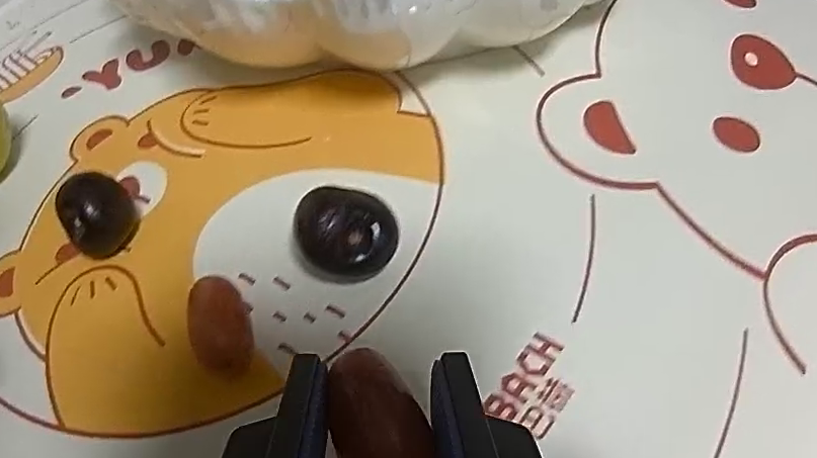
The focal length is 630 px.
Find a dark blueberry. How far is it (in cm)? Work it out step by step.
Pixel: (348, 236)
Endpoints: (294, 223), (397, 244)
Apparent size = √((397 − 294)² + (244 − 223)²) = 105 px
Real size ≈ 2.9 cm
Distance from the camera = focal length × real size / apparent size = 630 × 2.9 / 105 = 17.4 cm
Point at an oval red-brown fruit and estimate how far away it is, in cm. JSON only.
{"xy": [382, 437], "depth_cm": 10.9}
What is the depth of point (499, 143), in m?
0.212
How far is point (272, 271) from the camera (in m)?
0.186
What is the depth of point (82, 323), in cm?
17.9
